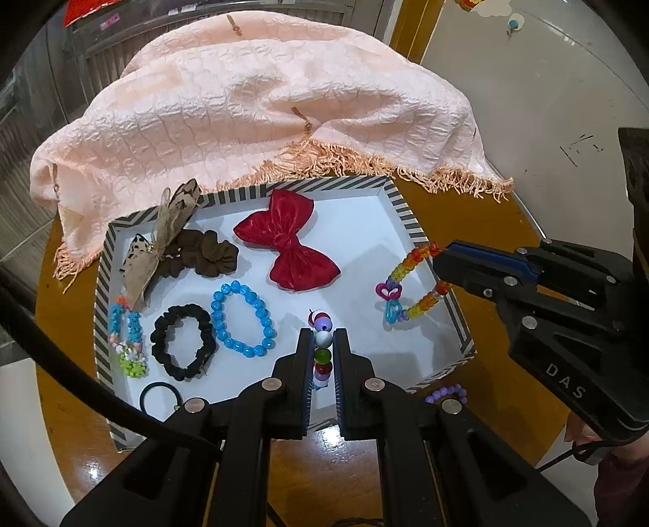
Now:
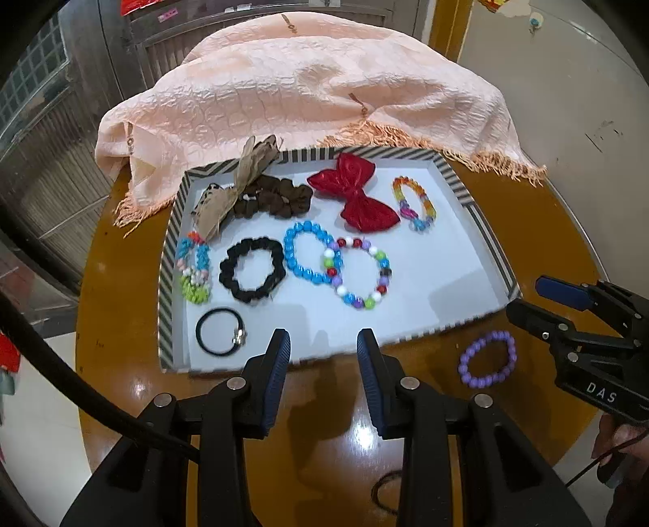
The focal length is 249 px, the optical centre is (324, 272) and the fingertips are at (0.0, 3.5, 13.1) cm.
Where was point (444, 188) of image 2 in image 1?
[395, 221]
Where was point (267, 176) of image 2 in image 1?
[189, 230]
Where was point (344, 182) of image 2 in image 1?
[276, 229]
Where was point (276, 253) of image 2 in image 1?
[203, 325]
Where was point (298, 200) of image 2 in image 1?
[222, 260]
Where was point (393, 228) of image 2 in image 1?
[332, 282]
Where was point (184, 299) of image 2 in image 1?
[123, 372]
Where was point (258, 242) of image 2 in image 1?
[186, 309]
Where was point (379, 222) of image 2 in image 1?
[315, 278]
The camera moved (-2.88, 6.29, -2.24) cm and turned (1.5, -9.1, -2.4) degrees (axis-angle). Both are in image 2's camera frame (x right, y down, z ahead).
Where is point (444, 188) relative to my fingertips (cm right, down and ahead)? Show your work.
In image 1: (395, 221)
Lens distortion: too large to triangulate
Depth by eye ≈ 28.9 cm
Right of the camera ≈ 15.8 cm
Down from the camera ≈ -11.1 cm
Offset = (right, down, depth) - fingertips = (15.8, -11.1, 28.9) - (0.0, 3.5, 13.1) = (15.8, -14.6, 15.8) cm
Is that point where the fingertips would close? no
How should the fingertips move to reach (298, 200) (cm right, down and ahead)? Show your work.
In image 1: (222, 260)
Lens distortion: small
Corrected for the turn = (222, 260) rotated by (-1.5, 9.1, 2.4) degrees = (266, 264)
Parallax in y = 264 - 200 = 64 px
Pixels from centre = 264 - 272 = -8 px
Depth = (focal length · move down - pixels from centre · move ahead) / parallax = (249 · 6.29 - (-8) · (-2.24)) / 64 = (1566.21 - 17.92) / 64 = 1548.29 / 64 = 24.2 cm
Right of the camera ≈ -2.7 cm
Down from the camera ≈ -7.1 cm
Offset = (right, down, depth) - fingertips = (-2.7, -7.1, 24.2) - (0.0, 3.5, 13.1) = (-2.7, -10.6, 11.1) cm
Is that point where the fingertips would close? no
